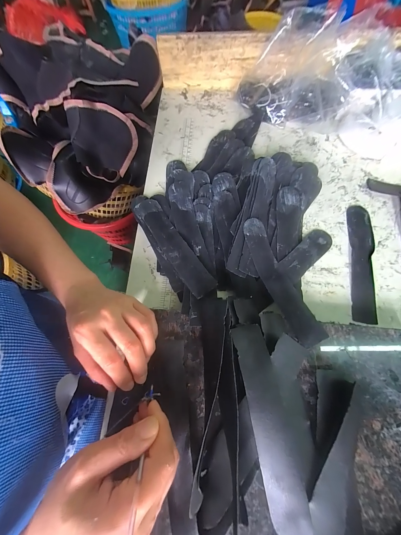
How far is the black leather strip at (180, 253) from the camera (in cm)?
29.8
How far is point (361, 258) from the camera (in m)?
0.29
